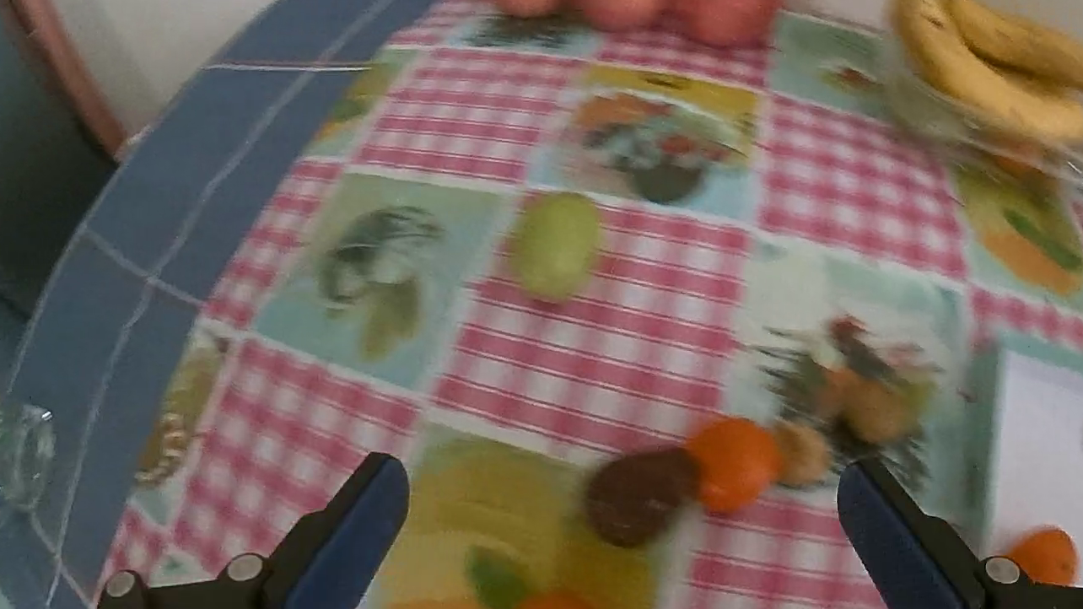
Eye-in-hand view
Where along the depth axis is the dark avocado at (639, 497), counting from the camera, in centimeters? 16.2 centimeters.
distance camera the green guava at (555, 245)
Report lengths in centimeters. 21.1 centimeters.
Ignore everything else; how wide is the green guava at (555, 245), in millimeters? 39 millimeters.
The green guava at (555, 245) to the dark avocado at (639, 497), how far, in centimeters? 10.5 centimeters.
